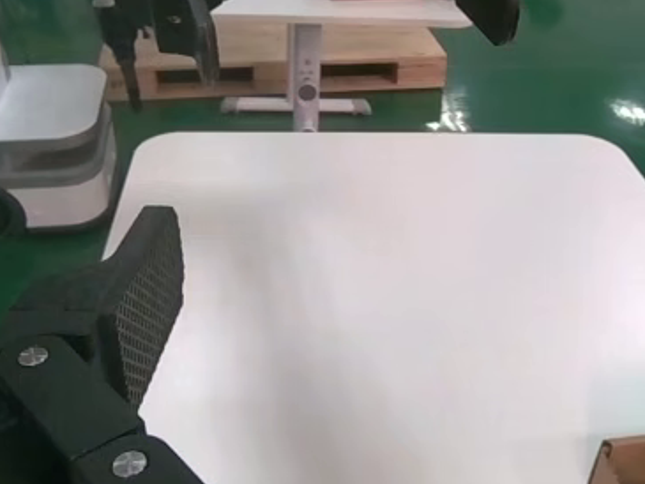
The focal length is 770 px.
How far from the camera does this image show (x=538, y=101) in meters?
2.64

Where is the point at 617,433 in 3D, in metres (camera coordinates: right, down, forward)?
(0.216, 0.140, 0.558)

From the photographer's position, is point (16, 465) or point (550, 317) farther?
point (550, 317)

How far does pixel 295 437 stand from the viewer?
1.894ft

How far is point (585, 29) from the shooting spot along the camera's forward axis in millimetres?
3121

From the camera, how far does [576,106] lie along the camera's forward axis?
259.5 cm

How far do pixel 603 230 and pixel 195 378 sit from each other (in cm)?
41.2

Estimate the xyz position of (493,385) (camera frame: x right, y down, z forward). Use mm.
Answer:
(135, 112, 601)

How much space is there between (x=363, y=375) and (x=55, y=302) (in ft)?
1.69

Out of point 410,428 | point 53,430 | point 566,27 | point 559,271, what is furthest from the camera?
point 566,27

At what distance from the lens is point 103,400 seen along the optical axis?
9.5 centimetres

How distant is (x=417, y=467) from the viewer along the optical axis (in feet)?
1.80

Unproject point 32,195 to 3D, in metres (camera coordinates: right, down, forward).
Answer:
(-0.656, -0.109, 1.807)

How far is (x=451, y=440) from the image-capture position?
0.56 meters

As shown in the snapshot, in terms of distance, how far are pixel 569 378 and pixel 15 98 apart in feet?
5.17

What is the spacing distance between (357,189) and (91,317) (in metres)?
0.72

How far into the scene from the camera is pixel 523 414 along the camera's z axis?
0.58m

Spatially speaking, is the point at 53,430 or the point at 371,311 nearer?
the point at 53,430

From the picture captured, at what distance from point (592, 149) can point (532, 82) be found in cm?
200.3

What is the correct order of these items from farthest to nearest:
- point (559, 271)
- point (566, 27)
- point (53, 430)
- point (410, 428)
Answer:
point (566, 27)
point (559, 271)
point (410, 428)
point (53, 430)

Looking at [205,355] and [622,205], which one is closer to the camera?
[205,355]

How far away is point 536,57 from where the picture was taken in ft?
9.56

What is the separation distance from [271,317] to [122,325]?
0.56 metres
